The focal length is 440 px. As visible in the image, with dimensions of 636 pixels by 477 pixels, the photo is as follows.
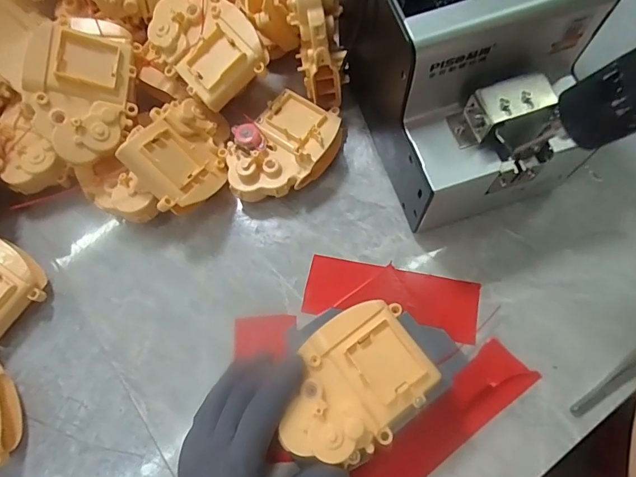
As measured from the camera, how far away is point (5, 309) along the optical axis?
0.314 metres

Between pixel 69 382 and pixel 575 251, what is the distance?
400 mm

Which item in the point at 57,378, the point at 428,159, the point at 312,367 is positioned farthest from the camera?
the point at 57,378

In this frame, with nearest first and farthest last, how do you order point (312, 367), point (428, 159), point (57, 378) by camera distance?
1. point (312, 367)
2. point (428, 159)
3. point (57, 378)

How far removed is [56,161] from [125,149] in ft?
0.278

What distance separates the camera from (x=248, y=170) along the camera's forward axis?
338 mm

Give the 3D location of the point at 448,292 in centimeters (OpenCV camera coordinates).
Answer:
(10.0, 4.1, 33.4)

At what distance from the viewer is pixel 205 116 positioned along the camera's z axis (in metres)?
0.356

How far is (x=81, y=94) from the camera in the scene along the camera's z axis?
0.326 metres

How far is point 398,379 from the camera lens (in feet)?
0.849

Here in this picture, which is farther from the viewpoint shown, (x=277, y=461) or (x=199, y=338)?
(x=199, y=338)

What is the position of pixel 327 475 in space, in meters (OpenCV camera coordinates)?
(0.005, 0.135, 0.248)

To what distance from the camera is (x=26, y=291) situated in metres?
0.322

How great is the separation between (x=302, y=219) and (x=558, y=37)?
0.212 m

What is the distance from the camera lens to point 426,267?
340mm

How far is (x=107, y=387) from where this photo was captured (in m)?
0.323

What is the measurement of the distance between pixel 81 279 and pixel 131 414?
11.4 centimetres

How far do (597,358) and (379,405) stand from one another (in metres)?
0.173

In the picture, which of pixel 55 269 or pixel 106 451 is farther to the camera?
pixel 55 269

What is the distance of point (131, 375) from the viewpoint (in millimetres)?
325

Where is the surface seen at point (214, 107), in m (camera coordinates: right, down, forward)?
(-0.082, -0.103, 0.344)

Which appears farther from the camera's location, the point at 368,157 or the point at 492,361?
the point at 368,157

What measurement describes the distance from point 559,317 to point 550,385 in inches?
1.96
